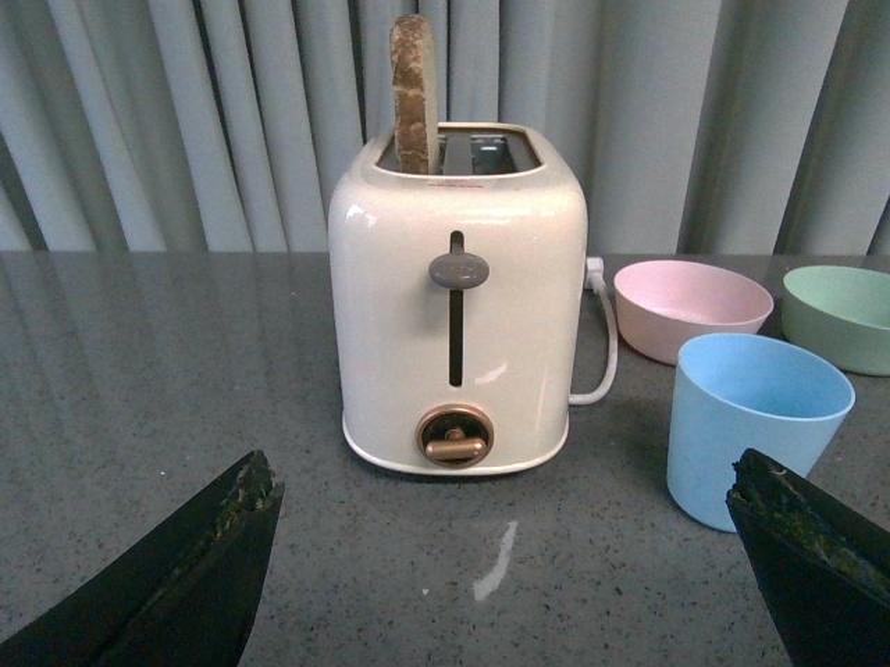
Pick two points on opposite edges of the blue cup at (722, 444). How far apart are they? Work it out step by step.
Actual size ≈ 10.2 cm
Opposite edges: (682, 507), (788, 344)
Size in the image = √((788 − 682)² + (507 − 344)²) = 194 px
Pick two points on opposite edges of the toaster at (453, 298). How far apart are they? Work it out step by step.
Actual size ≈ 11.9 cm
Opposite edges: (334, 298), (580, 298)
Size in the image = 580 − 334 = 246 px
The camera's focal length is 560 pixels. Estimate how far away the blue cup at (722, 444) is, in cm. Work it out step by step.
Distance from the camera = focal length × actual size / size in the image = 560 × 10.2 / 194 = 29.4 cm
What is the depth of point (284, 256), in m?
0.612
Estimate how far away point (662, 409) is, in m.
0.372
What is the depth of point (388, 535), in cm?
27.9
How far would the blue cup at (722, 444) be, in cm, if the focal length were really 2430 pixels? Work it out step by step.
Distance from the camera = focal length × actual size / size in the image = 2430 × 10.2 / 194 = 127.8 cm
